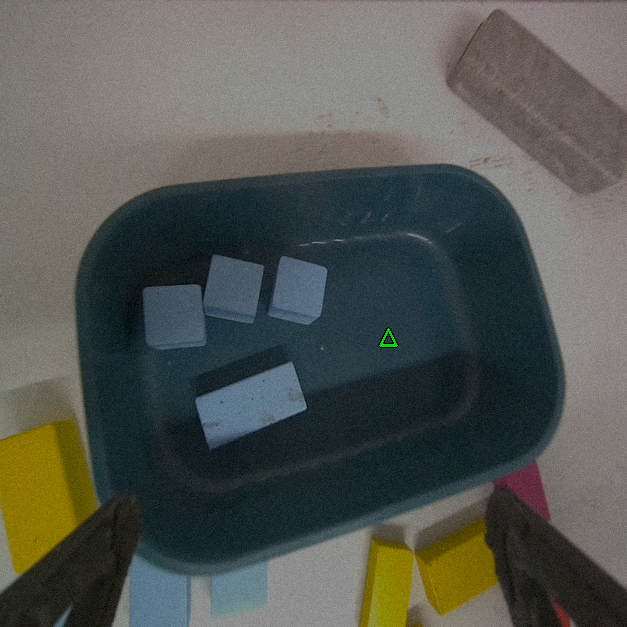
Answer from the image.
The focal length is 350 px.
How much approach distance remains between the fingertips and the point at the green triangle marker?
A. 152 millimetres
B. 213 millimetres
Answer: A.
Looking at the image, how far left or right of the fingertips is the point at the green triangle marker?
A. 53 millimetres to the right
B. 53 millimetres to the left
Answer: A.
